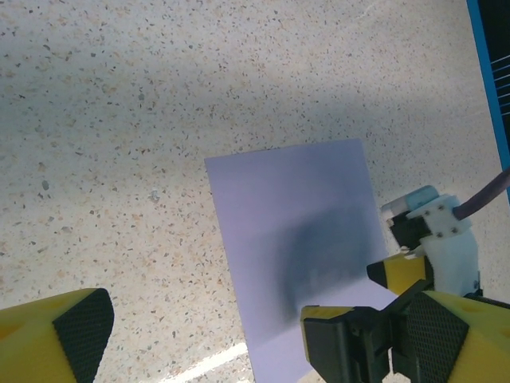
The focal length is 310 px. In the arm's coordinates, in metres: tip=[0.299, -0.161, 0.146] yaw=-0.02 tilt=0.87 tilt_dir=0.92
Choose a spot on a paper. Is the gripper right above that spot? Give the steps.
Paper: at (288, 231)
Going straight down, the gripper lands at: (141, 275)
Gap right in the image ≈ 0.124 m
Gap up in the image ≈ 0.034 m
Image right, in the arm's axes = (cos(yaw), sin(yaw)) = (cos(-0.02), sin(-0.02)) = (1.000, -0.020)
Image up, in the arm's axes = (-sin(yaw), cos(yaw)) = (0.020, 1.000)
Move = gap right * image right + gap up * image up = 0.124 * (1.000, -0.020) + 0.034 * (0.020, 1.000) = (0.125, 0.032) m
Goal = tip + move = (0.299, -0.161) + (0.125, 0.032) = (0.424, -0.129) m
Length of the move = sqrt(0.125^2 + 0.032^2) = 0.129 m
Lined up (within 0.02 m)? 0.129 >= 0.02, so no
